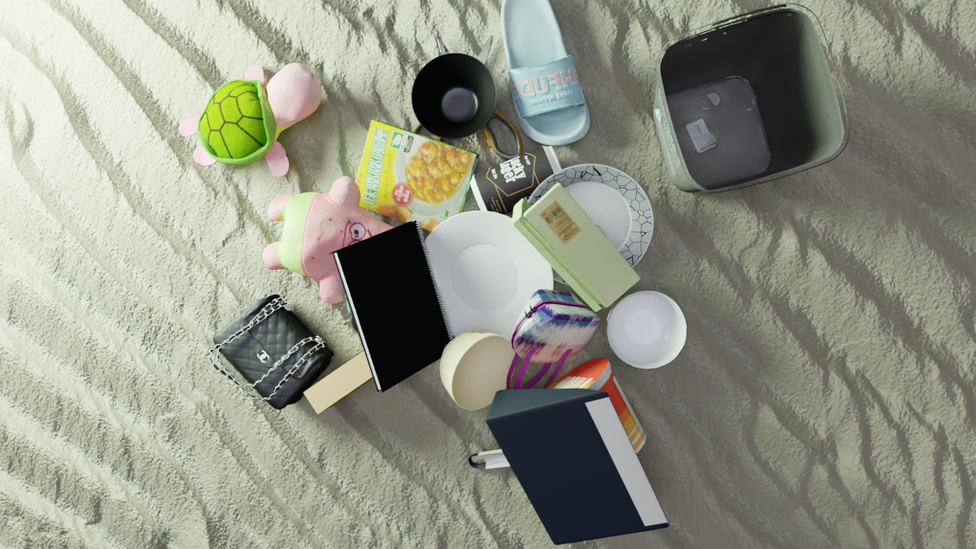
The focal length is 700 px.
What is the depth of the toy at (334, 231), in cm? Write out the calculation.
Opposite edges: (352, 178), (289, 270)
Real size: about 16.7 cm
Apparent size = sqrt((352 - 289)^2 + (270 - 178)^2) = 112 px
Depth = focal length * real size / apparent size = 700 * 16.7 / 112 = 104.4 cm
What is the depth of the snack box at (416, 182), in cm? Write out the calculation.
Opposite edges: (359, 161), (466, 196)
Real size: about 16.8 cm
Apparent size = sqrt((466 - 359)^2 + (196 - 161)^2) = 113 px
Depth = focal length * real size / apparent size = 700 * 16.8 / 113 = 104.1 cm
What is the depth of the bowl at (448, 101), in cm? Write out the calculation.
Opposite edges: (410, 95), (496, 95)
Real size: about 12.5 cm
Apparent size = 496 - 410 = 86 px
Depth = focal length * real size / apparent size = 700 * 12.5 / 86 = 101.7 cm
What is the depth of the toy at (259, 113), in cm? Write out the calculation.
Opposite edges: (179, 132), (321, 87)
Real size: about 22.5 cm
Apparent size = sqrt((321 - 179)^2 + (132 - 87)^2) = 149 px
Depth = focal length * real size / apparent size = 700 * 22.5 / 149 = 105.7 cm
